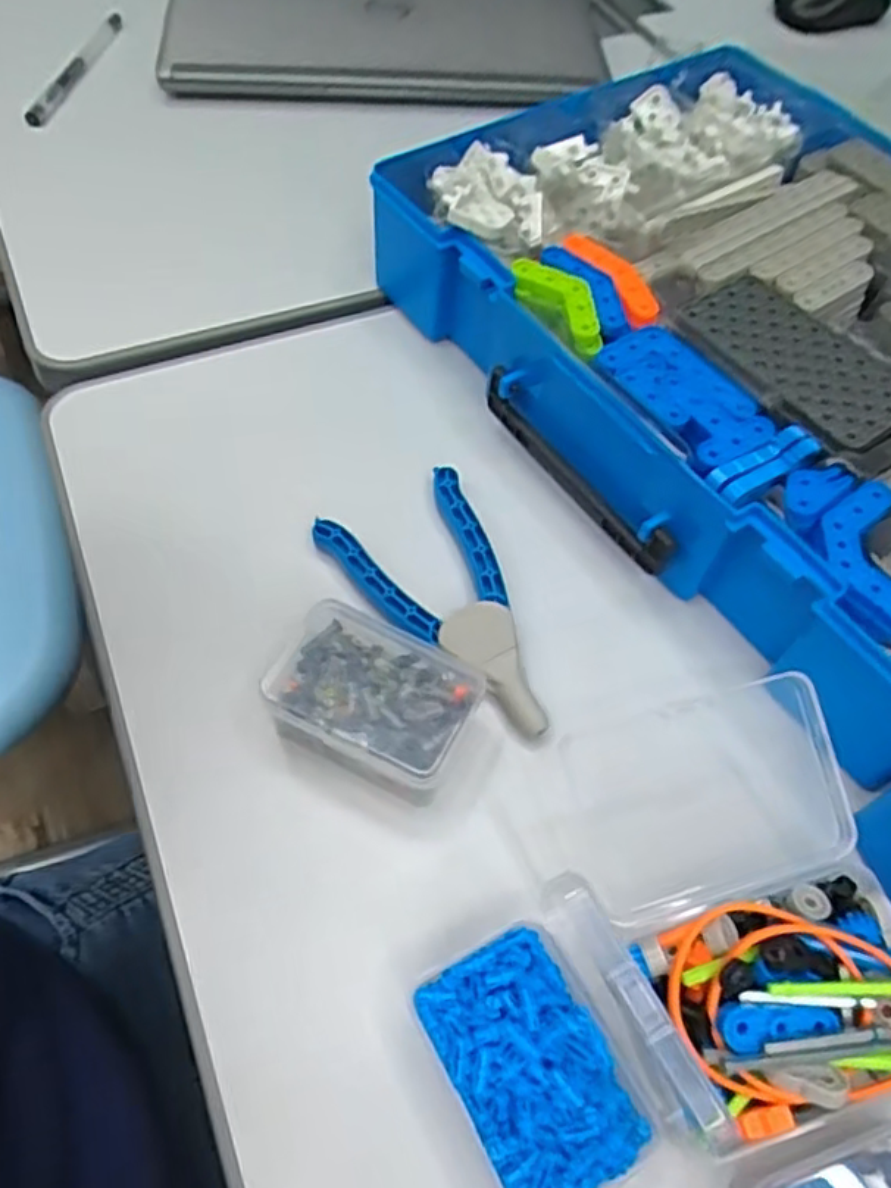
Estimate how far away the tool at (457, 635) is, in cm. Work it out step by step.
Edge pixels: (432, 479), (548, 723)
Actual size parallel to the image plane ~ 11.4 cm
Size in pixels = sqrt((548 - 432)**2 + (723 - 479)**2) = 270 px
Focal length ~ 830 px
Depth = focal length * actual size / size in pixels = 830 * 11.4 / 270 = 35.0 cm
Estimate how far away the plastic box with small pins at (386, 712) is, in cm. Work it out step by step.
Edge pixels: (280, 657), (455, 745)
Actual size parallel to the image plane ~ 7.6 cm
Size in pixels = sqrt((455 - 280)**2 + (745 - 657)**2) = 196 px
Depth = focal length * actual size / size in pixels = 830 * 7.6 / 196 = 32.2 cm
